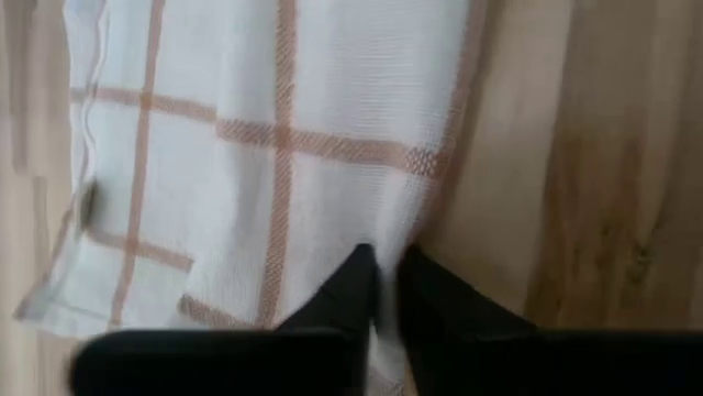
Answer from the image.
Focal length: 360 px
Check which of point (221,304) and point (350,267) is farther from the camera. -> point (221,304)
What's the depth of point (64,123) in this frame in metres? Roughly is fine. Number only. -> 0.20
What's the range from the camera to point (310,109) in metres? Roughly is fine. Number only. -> 0.12
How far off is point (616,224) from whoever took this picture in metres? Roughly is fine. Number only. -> 0.08
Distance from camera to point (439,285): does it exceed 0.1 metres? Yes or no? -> No
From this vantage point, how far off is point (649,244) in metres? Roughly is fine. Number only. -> 0.08
